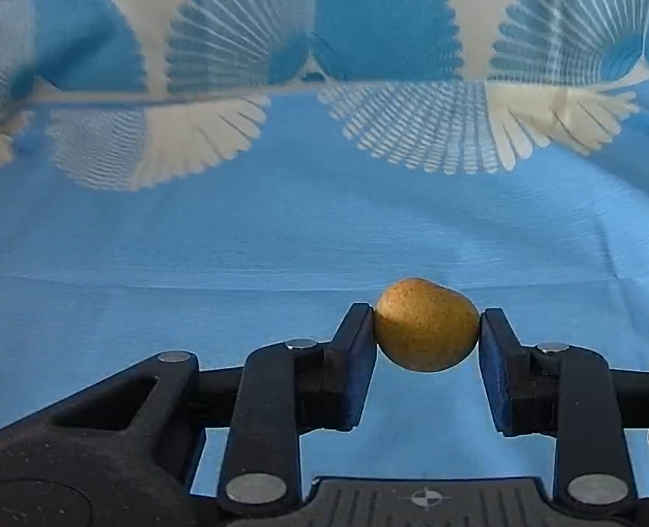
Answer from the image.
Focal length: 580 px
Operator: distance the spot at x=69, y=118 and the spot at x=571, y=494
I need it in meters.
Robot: 0.575 m
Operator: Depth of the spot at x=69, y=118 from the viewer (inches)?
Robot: 20.8 in
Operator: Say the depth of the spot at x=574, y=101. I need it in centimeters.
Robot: 39.8 cm
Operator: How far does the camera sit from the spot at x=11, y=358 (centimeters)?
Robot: 33.5 cm
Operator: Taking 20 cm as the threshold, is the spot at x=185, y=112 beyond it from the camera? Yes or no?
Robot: yes
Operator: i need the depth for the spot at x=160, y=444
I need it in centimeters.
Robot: 7.5 cm
